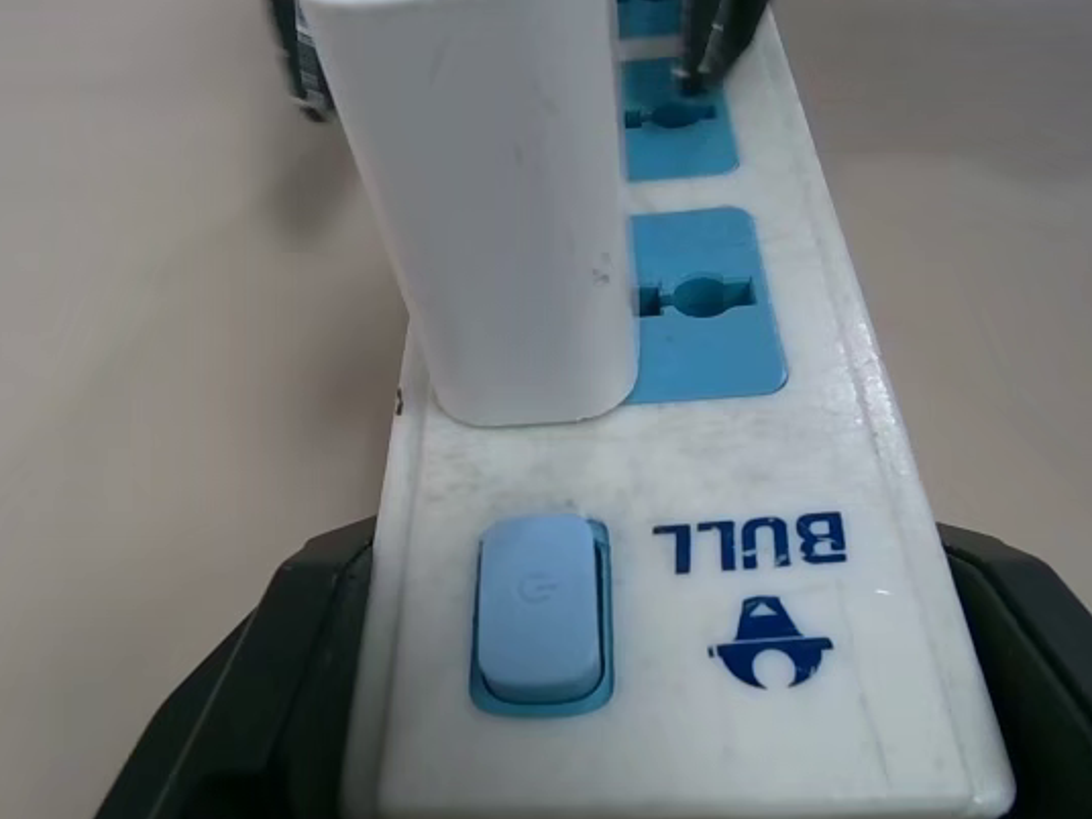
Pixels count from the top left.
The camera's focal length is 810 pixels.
> I need the length of the blue switch seen at column 544, row 563.
0.8 inches.
> the blue switch seen at column 544, row 563 how wide
0.5 inches.
> please estimate depth for the blue switch seen at column 544, row 563
3.0 inches.
